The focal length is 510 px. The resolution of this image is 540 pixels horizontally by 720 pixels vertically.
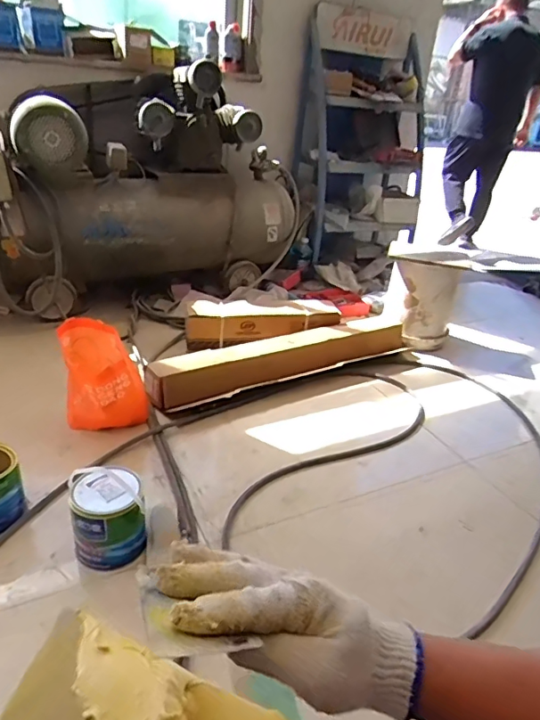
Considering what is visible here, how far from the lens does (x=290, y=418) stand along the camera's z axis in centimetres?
174.3

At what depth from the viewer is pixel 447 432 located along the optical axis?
1826 millimetres

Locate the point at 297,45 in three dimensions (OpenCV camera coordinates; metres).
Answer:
(0.121, -1.402, 2.292)

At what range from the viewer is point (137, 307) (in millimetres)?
2306

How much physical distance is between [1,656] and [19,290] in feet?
4.784

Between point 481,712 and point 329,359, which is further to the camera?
point 329,359

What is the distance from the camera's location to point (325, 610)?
35.0cm

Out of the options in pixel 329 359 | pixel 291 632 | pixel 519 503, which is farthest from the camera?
pixel 329 359

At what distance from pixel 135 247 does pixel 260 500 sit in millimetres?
1378

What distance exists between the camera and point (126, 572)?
1088mm

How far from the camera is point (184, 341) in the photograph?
2058 millimetres

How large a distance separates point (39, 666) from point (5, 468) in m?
0.993

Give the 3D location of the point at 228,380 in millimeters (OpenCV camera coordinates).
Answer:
(-142, 69, 1759)

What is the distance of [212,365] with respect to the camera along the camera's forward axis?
1749 millimetres

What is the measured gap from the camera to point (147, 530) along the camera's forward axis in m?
1.149

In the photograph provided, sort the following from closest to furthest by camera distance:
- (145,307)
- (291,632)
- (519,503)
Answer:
(291,632) → (519,503) → (145,307)

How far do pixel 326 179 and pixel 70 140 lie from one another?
1.222m

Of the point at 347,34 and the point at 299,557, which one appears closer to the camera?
the point at 299,557

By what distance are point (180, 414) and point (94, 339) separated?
13.65 inches

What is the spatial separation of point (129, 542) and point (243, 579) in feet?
2.601

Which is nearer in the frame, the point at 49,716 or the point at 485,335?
the point at 49,716

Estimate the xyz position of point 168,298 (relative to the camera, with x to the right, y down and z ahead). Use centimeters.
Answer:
(-47.6, -29.2, 242.5)

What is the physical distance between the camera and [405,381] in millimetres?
1976
